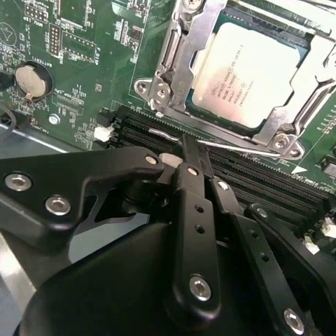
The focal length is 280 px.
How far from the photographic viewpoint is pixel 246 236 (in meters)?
0.09

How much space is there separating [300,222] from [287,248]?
9.3 cm

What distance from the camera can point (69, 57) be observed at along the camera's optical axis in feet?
0.52

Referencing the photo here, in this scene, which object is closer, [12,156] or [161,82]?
[161,82]

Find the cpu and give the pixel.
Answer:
[251,70]

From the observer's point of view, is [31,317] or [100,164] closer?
[31,317]

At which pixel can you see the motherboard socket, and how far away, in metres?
[158,91], 0.152 metres

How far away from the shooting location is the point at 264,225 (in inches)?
4.33

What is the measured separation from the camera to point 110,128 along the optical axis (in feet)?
0.54

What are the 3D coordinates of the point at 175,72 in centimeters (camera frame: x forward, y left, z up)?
(14.1, -0.4, 4.9)

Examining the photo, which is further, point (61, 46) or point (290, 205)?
point (290, 205)

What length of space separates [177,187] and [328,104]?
9.3 cm

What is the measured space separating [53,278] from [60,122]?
151 millimetres

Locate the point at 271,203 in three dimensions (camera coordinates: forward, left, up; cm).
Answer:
(18.1, -6.8, -2.3)

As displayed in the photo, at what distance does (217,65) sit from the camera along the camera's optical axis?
13.3 cm

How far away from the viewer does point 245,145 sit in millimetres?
162

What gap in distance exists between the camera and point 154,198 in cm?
11.4

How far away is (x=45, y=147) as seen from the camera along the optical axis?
0.639ft

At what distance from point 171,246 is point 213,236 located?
1.4cm
